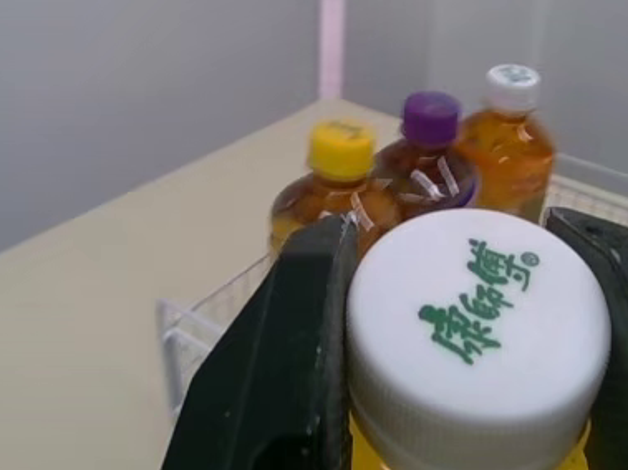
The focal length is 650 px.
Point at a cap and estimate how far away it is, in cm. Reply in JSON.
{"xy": [479, 346], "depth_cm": 7.3}
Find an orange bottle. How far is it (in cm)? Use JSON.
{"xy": [504, 141], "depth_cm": 37.3}
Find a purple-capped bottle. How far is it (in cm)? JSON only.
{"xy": [431, 177], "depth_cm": 33.7}
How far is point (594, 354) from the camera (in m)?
0.073
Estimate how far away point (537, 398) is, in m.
0.068
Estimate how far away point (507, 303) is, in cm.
7.7
